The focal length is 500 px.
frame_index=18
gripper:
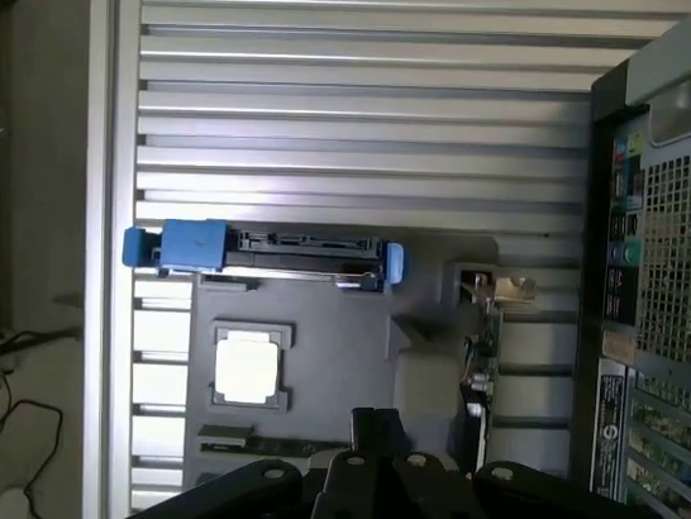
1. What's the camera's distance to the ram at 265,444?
0.349 m
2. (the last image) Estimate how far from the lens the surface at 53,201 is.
1.172 m
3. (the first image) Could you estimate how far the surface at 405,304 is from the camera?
0.355 m
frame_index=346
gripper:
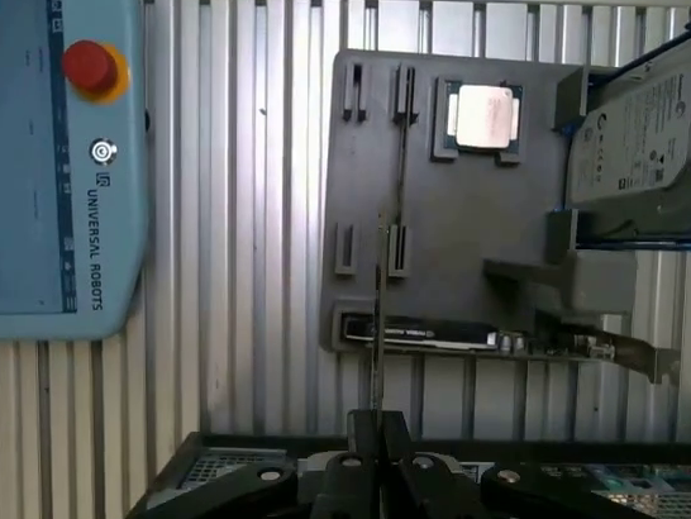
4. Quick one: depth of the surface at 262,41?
0.364 m
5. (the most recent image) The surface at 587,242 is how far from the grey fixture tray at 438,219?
0.100 m
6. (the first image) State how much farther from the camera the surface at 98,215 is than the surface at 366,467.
0.258 m
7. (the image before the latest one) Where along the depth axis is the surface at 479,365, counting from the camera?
0.290 m
